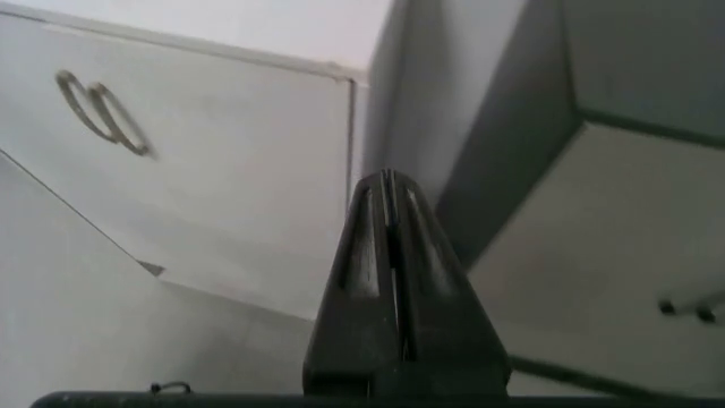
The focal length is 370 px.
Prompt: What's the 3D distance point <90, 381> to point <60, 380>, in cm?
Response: 6.2 cm

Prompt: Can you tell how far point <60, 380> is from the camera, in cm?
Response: 81.3 cm

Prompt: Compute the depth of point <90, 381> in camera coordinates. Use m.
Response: 0.818 m

